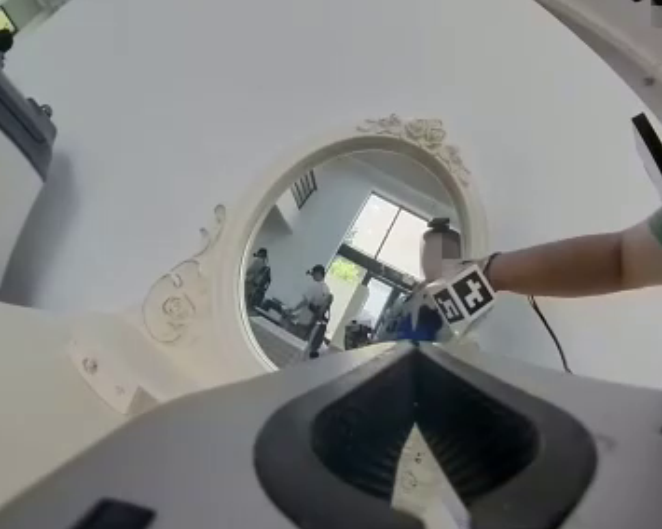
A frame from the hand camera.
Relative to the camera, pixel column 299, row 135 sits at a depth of 646 mm.
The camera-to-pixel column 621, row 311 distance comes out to 511 mm.
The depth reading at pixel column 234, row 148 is 652 mm.
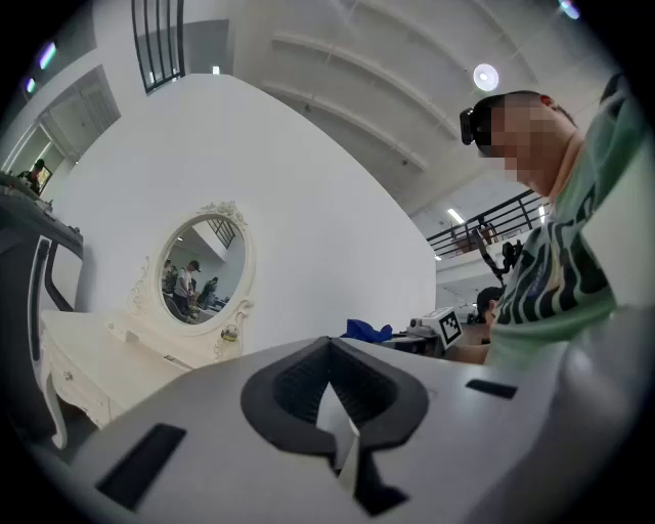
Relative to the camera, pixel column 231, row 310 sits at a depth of 625 mm.
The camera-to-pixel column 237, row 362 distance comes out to 66 mm.
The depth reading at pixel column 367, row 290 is 952 mm.
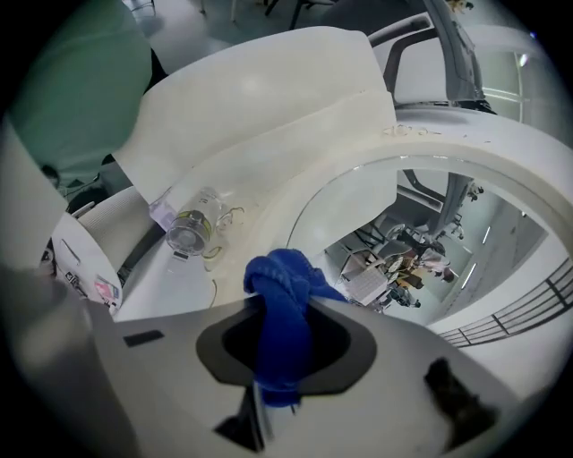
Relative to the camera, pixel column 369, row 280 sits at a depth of 2156 mm.
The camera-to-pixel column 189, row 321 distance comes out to 57 mm.
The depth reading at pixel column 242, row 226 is 224 mm.
